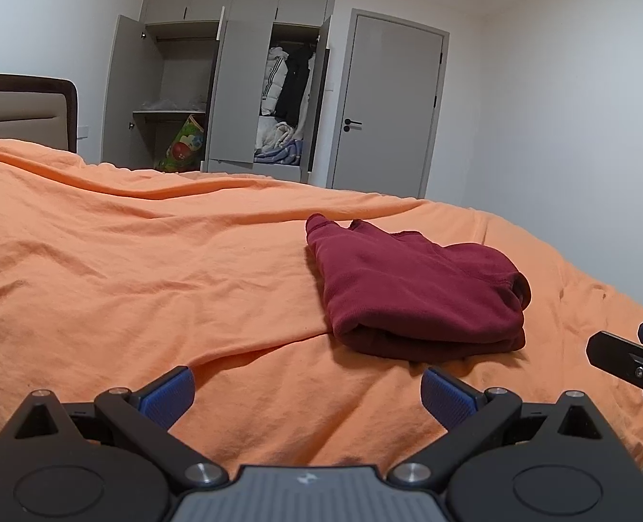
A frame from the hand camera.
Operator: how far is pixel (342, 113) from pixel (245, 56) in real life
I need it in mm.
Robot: 994 mm.
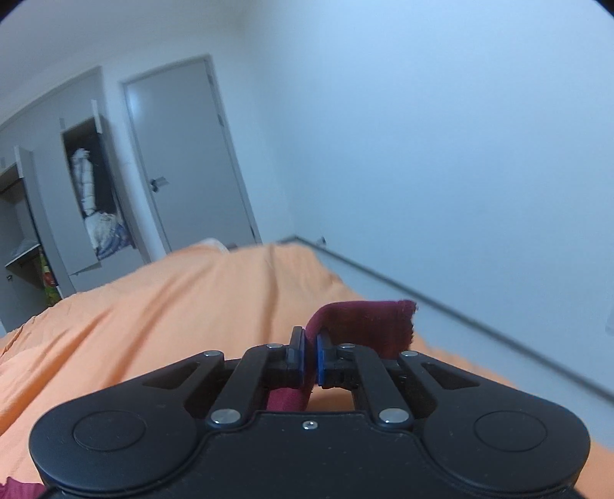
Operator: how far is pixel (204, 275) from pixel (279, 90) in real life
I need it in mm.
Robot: 1942 mm.
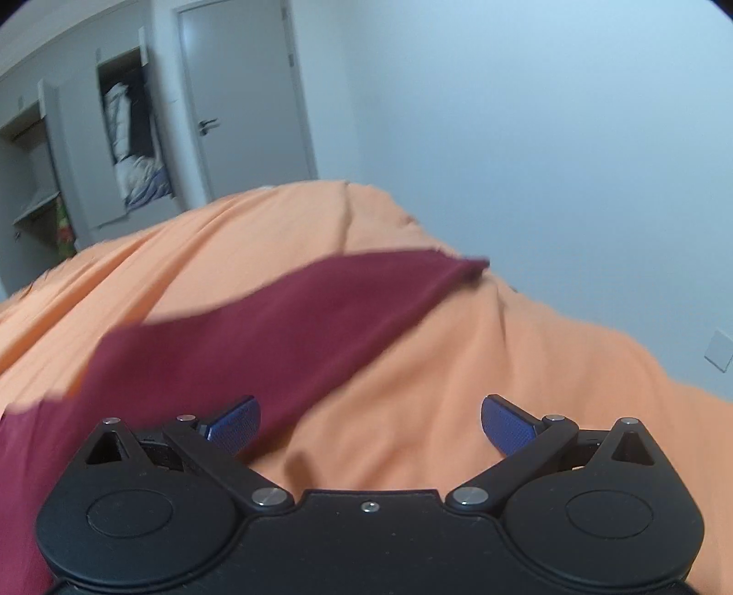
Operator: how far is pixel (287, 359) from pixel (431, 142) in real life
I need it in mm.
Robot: 1731 mm.
